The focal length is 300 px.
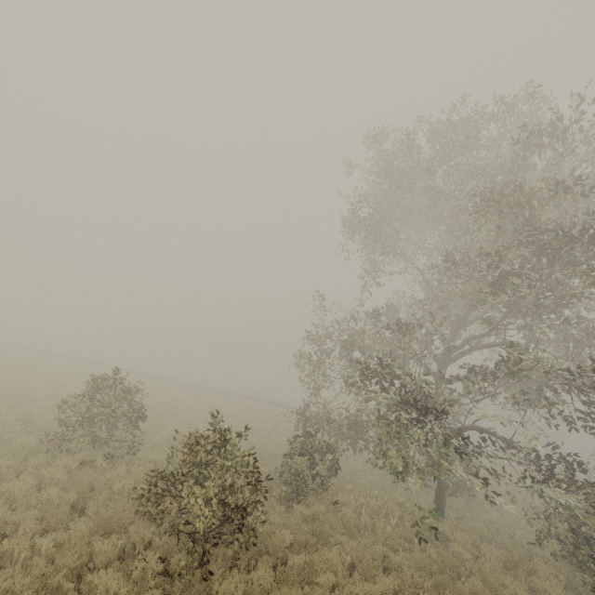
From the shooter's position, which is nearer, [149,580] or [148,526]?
[149,580]

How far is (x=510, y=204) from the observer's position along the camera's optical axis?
1009 cm

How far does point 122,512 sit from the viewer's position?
7.61m

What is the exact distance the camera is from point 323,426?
15.6 m

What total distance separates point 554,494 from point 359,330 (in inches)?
354

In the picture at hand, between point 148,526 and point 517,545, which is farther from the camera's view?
point 517,545

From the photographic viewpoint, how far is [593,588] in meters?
9.13

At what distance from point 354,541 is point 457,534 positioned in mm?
4655

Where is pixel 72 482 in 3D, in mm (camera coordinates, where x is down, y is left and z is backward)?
(5607, 6822, -9039)

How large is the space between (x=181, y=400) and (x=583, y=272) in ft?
86.6

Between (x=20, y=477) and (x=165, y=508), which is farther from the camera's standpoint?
(x=20, y=477)

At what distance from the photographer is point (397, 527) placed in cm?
1127

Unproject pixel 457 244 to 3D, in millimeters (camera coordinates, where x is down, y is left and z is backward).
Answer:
(-2239, -6717, -12461)

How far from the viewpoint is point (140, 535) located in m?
7.09

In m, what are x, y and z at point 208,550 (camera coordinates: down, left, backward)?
(5.04, 1.77, -5.92)

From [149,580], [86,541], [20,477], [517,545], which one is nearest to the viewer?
[149,580]

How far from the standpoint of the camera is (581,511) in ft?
26.5

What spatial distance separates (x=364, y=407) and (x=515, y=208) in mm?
9836

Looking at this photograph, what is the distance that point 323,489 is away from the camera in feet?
38.7

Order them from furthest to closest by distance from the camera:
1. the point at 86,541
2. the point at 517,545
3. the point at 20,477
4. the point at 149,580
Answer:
1. the point at 517,545
2. the point at 20,477
3. the point at 86,541
4. the point at 149,580

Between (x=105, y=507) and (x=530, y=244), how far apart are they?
13.3m

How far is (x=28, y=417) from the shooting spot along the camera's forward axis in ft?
41.4
